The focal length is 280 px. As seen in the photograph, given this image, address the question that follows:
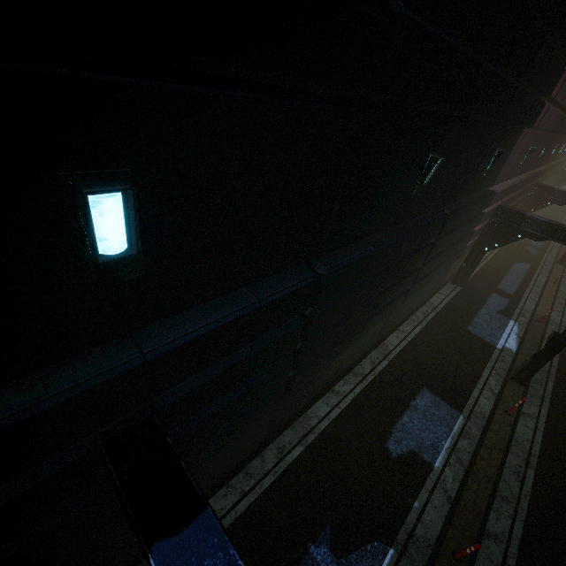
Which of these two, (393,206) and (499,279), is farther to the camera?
(499,279)

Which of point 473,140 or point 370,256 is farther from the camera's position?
point 473,140

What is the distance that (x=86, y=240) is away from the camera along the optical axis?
206cm

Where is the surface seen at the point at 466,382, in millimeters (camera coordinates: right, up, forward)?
(7123, -3862, 10984)

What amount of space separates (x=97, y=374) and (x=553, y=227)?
707 inches

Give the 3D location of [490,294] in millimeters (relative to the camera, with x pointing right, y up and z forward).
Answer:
(12252, -705, 16719)

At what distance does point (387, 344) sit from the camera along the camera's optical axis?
11984 millimetres

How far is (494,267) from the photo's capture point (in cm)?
1992

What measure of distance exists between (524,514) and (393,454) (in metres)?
3.50

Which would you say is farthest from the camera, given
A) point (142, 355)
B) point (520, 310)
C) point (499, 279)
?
point (499, 279)

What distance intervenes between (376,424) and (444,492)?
7.46ft

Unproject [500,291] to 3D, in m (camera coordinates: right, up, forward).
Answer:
(13.25, -0.51, 17.27)

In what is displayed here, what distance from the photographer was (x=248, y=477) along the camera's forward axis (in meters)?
7.26

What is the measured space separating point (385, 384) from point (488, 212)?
971cm

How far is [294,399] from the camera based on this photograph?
7.86m

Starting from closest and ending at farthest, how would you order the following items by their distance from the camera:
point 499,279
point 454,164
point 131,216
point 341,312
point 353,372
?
point 131,216
point 341,312
point 454,164
point 353,372
point 499,279

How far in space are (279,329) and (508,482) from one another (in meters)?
8.99

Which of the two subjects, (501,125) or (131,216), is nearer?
(131,216)

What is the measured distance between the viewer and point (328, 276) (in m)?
4.76

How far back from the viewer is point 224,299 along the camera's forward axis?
143 inches

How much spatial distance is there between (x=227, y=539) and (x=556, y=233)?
17.4 meters

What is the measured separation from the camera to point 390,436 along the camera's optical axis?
8734mm

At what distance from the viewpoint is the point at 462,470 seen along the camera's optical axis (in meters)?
8.29
